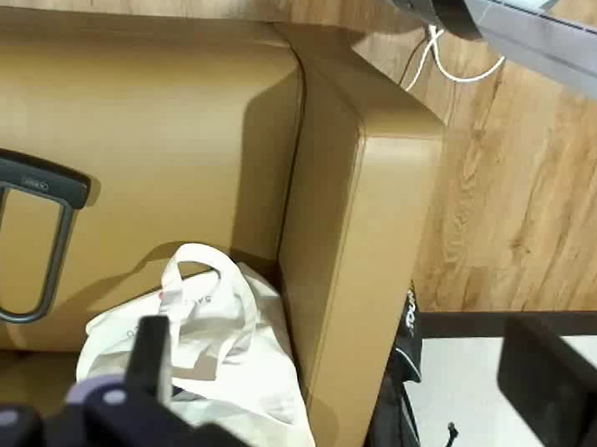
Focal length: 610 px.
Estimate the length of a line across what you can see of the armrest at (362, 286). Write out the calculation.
True size ≈ 52.3 cm
Edges: (359, 56), (364, 433)
Apparent size = √((364 - 359)² + (433 - 56)²) = 377 px
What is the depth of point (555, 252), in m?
1.643
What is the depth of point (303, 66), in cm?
85.3
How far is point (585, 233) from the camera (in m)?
1.626
